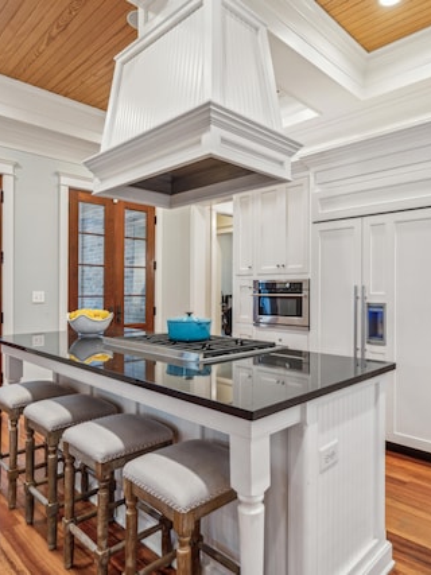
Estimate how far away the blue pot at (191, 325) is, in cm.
227.1
